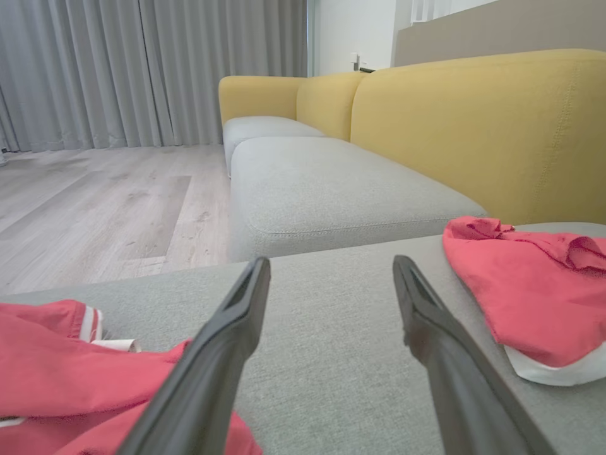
How far would I have to move to get from the yellow backrest at (493, 126) to the jersey at (20, 366) in a straight line (centimeters)? Reply in plain English.

I get 86 cm.

Find the depth of the jersey at (20, 366). (Unit: centimeters) Reply in plain English.

Depth: 14 cm.

Does the camera see the point at (498, 187) from a shorter distance than the point at (80, 74)? (yes/no)

Yes

